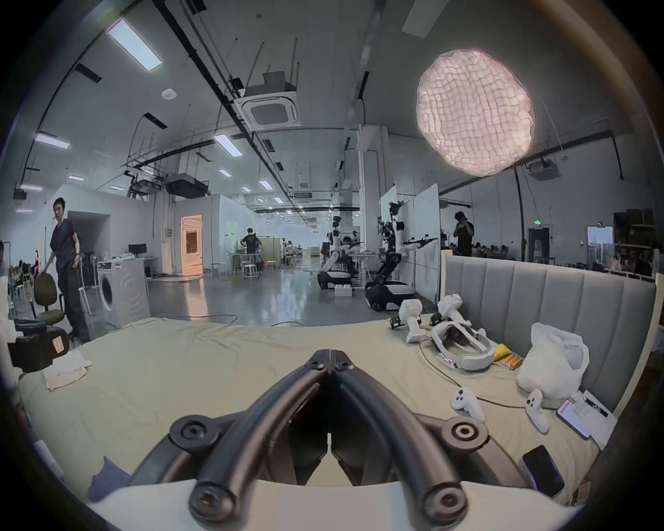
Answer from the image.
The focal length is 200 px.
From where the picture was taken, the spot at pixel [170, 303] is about 2.83 metres away.
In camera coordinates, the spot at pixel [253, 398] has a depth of 0.44 metres.
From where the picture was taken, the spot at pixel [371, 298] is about 2.67 metres away.
